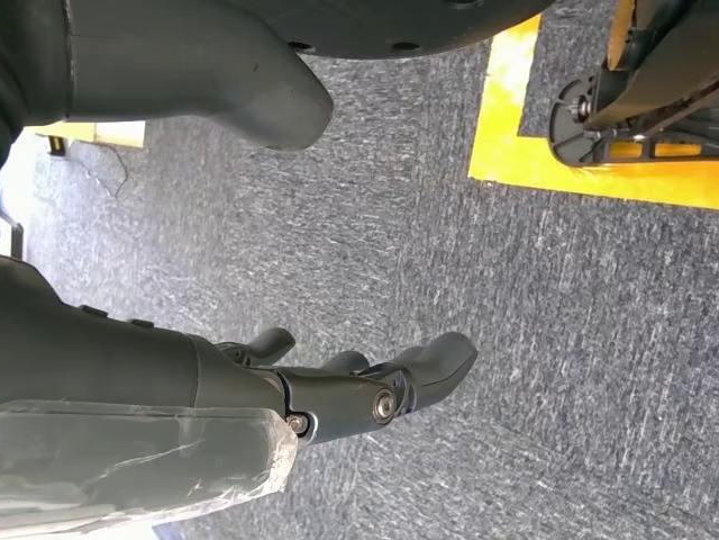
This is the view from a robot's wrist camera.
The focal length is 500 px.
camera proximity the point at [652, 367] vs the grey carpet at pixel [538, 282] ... The point at [652, 367].
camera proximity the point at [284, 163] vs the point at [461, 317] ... The point at [461, 317].
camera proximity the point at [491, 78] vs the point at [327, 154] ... The point at [491, 78].
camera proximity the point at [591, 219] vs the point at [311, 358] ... The point at [591, 219].
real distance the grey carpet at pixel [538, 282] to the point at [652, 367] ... 185 millimetres.
